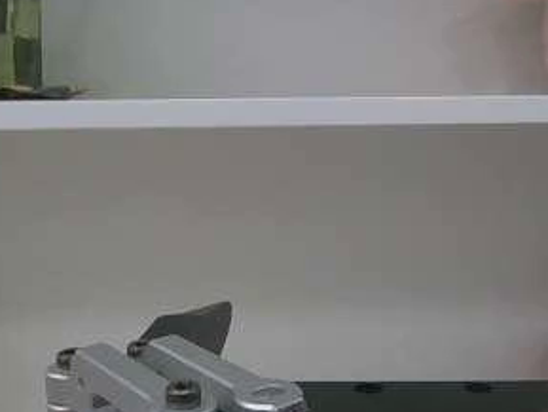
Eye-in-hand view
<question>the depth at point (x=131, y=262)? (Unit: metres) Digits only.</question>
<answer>0.748</answer>
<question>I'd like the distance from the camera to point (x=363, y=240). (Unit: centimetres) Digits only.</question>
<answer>73.1</answer>
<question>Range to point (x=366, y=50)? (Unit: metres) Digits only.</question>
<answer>0.705</answer>
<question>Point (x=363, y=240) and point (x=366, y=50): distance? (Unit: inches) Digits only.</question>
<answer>7.3</answer>
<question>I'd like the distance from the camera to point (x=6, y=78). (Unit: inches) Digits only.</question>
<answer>23.5</answer>
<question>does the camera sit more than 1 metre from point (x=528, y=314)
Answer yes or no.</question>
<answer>no</answer>
